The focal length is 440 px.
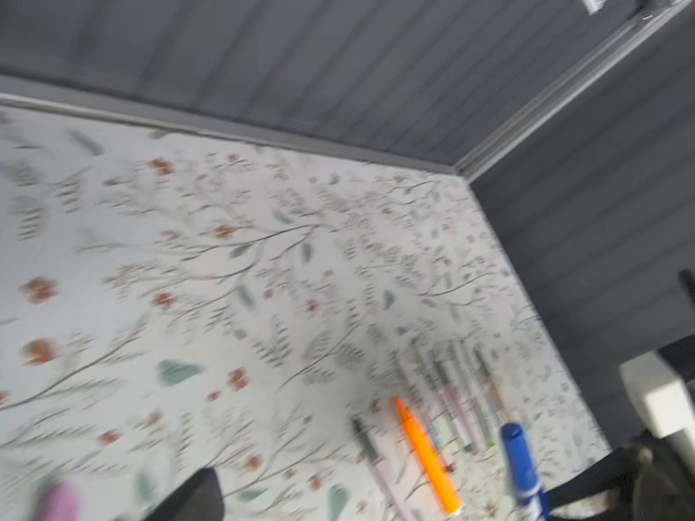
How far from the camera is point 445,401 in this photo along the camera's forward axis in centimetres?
51.8

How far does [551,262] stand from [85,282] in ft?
2.489

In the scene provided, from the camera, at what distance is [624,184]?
0.720 meters

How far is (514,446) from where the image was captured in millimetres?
235

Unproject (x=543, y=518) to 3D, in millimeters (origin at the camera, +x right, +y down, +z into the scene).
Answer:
(113, 138, 242)

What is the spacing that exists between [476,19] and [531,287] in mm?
515

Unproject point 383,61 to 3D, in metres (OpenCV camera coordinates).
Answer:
(0.049, -0.239, 0.555)

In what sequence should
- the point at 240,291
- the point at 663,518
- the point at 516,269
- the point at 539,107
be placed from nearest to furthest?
the point at 663,518, the point at 240,291, the point at 539,107, the point at 516,269

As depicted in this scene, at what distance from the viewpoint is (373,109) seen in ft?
2.093

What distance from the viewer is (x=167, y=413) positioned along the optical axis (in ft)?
1.112

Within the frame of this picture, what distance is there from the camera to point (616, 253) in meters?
0.738

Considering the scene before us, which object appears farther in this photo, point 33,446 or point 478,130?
point 478,130

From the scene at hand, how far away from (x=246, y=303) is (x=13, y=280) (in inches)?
6.15

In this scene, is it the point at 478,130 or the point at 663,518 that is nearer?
the point at 663,518

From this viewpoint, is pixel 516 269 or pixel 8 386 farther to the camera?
pixel 516 269

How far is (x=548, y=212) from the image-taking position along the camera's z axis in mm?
821

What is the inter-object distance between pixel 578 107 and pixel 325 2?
560mm

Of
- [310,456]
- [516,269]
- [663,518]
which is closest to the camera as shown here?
[663,518]

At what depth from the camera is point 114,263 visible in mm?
369

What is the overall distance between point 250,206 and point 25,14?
0.216 meters

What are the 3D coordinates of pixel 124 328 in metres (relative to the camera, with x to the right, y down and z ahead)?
(-0.153, 0.044, 0.349)

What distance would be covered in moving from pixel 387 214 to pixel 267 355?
0.296 metres

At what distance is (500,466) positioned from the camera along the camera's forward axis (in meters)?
0.523
